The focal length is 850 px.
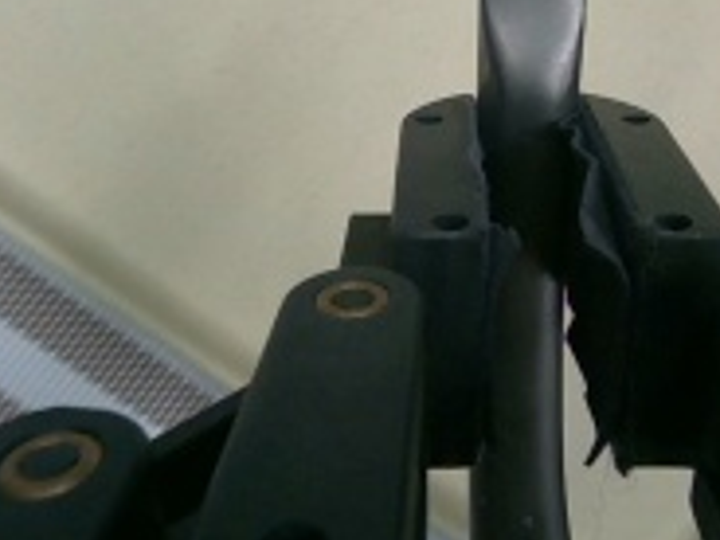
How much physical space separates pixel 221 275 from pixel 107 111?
0.135 ft

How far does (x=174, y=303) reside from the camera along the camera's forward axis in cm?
18.3

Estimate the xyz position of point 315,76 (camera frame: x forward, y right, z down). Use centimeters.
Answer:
(18.8, -0.9, -4.3)

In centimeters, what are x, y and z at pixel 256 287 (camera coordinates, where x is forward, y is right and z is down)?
(18.6, -2.1, 0.3)

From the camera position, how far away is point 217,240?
0.185 meters

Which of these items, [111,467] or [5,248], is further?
[5,248]

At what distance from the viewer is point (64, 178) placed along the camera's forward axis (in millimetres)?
180

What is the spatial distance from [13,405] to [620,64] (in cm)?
15.3

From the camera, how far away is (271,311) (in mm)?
187

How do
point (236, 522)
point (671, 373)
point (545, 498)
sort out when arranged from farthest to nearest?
1. point (545, 498)
2. point (671, 373)
3. point (236, 522)

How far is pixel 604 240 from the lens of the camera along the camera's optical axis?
0.085 meters

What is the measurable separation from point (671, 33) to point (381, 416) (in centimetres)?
17.1

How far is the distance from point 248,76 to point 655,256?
0.129m

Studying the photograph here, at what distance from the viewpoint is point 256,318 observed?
18.6 centimetres

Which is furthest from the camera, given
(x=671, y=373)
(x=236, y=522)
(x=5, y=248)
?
(x=5, y=248)

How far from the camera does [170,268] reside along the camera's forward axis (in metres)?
0.183

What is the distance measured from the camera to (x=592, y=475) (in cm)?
19.6

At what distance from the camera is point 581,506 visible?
19.5 centimetres

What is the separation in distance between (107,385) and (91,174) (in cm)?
4.3

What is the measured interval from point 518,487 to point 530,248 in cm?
3.1

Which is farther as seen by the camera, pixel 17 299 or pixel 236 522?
pixel 17 299

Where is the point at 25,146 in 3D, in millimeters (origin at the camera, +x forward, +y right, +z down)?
(179, -67, -25)
